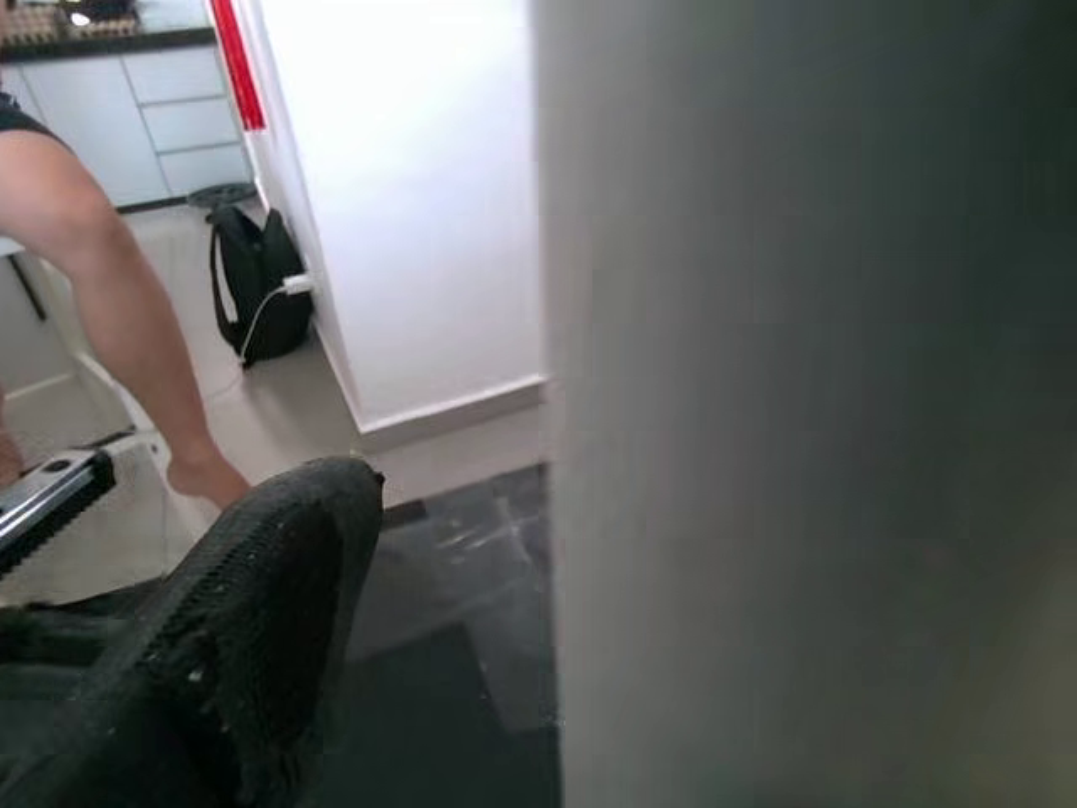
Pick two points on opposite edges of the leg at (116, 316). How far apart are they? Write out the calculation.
Actual span ≈ 11.0 cm
Opposite edges: (88, 336), (160, 287)
Apparent span = √((160 − 88)² + (336 − 287)²) = 87 px
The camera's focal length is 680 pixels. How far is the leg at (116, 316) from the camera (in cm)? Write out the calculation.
Distance = focal length × actual span ÷ apparent span = 680 × 11.0 ÷ 87 = 86.0 cm
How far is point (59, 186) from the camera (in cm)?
82.9
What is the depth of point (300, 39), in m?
0.94
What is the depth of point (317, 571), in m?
0.08
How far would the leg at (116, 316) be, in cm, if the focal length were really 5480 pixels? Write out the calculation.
Distance = focal length × actual span ÷ apparent span = 5480 × 11.0 ÷ 87 = 692.9 cm
